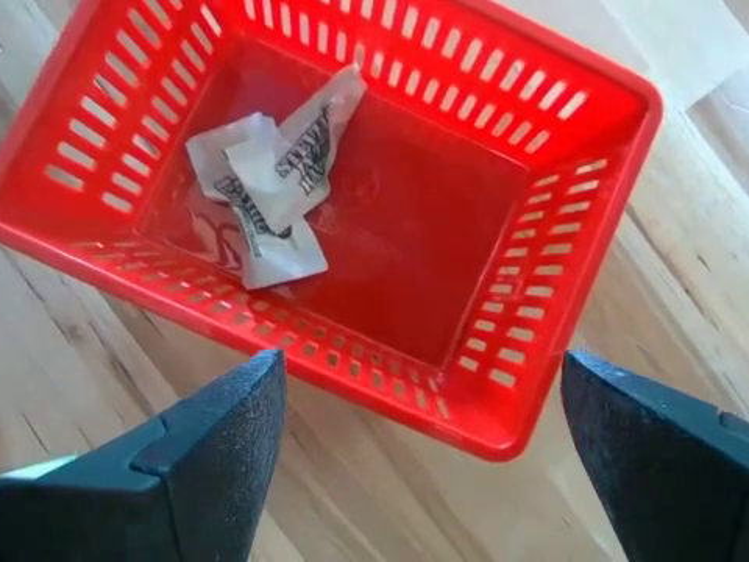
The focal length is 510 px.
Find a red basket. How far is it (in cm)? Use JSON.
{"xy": [493, 149], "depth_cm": 19.0}
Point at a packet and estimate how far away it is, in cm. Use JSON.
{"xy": [283, 161], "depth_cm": 17.4}
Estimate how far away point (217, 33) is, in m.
0.180
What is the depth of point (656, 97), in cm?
13.8
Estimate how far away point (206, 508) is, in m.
0.069
